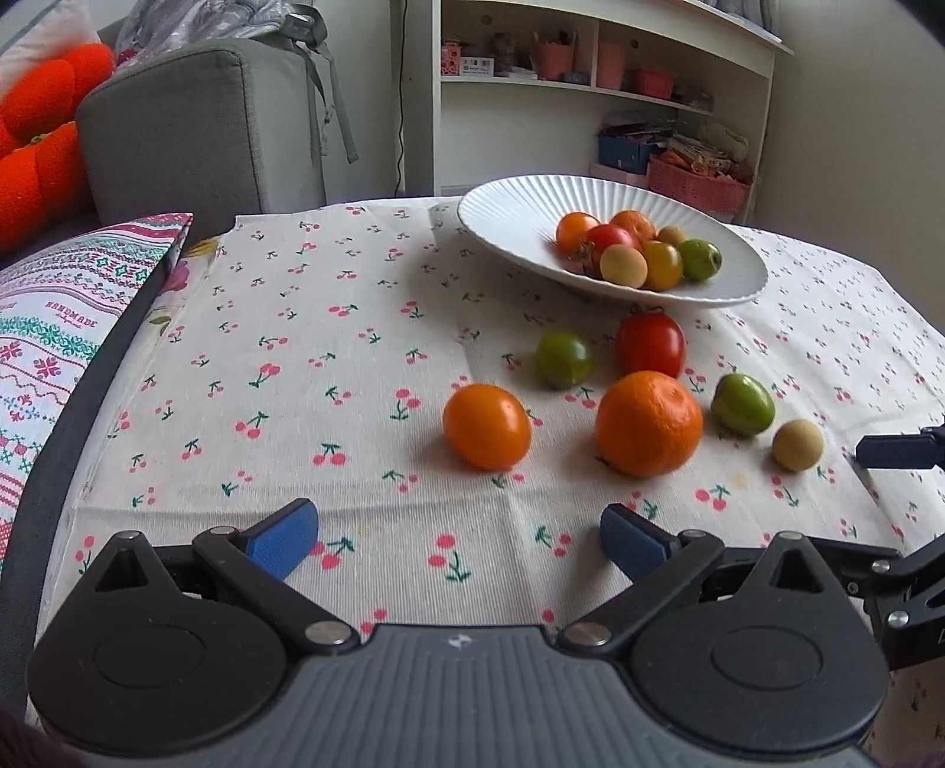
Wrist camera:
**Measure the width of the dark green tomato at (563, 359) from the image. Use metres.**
about 0.028m

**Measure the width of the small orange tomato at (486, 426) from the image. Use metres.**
about 0.035m

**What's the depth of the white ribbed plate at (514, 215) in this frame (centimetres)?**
about 29.2cm

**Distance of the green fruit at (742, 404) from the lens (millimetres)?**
about 169mm

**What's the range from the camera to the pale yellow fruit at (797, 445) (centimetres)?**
about 15.4cm

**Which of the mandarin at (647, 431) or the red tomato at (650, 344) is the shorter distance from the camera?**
the mandarin

